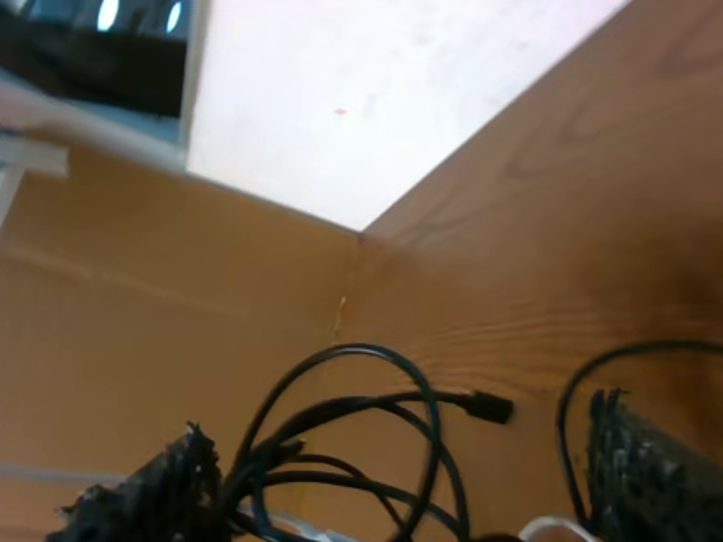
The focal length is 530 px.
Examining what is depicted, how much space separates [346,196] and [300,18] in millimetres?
390

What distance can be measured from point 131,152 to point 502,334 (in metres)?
0.745

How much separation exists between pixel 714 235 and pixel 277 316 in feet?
2.459

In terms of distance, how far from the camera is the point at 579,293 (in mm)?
401

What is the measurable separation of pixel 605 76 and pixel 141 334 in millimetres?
757

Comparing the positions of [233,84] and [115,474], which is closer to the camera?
[233,84]

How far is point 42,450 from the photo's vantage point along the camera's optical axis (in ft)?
2.572

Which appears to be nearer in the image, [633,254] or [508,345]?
[633,254]

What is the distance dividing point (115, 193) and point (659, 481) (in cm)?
97.0

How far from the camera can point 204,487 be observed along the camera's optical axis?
0.084 meters

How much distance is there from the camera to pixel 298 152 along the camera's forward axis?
0.828m

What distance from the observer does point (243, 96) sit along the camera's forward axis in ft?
2.386

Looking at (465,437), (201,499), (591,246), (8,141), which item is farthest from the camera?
(8,141)

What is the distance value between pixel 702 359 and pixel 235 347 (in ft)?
2.470

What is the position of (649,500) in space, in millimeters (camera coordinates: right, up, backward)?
(38, -30, -67)

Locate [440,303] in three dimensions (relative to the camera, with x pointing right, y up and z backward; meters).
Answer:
(0.096, -0.039, -0.628)

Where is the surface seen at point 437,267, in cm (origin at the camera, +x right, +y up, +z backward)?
(9.8, 0.4, -66.4)

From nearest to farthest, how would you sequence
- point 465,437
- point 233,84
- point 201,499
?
point 201,499
point 465,437
point 233,84

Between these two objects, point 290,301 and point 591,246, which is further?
point 290,301

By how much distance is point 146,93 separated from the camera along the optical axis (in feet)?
2.786

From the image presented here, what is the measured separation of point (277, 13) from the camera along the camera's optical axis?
1.876ft

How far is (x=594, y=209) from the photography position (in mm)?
417

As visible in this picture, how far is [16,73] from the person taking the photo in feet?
2.893
